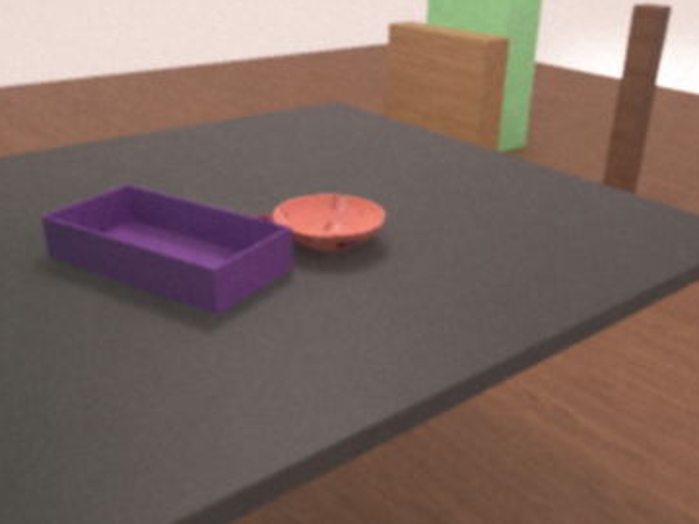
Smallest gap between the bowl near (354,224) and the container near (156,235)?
2.1 centimetres

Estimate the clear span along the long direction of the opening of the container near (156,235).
28.5 centimetres

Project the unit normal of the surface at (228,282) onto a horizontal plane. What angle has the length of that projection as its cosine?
0 degrees

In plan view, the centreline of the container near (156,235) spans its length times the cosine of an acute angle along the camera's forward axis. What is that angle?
59 degrees

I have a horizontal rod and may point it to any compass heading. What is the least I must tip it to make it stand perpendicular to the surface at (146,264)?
0 degrees

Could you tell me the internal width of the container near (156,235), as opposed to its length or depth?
14.4 centimetres

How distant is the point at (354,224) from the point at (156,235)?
28.2 centimetres

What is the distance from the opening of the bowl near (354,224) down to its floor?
3.3 centimetres

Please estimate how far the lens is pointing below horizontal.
25 degrees

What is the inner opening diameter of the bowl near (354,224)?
14.8 centimetres

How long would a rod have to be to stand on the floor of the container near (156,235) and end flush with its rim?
5.5 centimetres

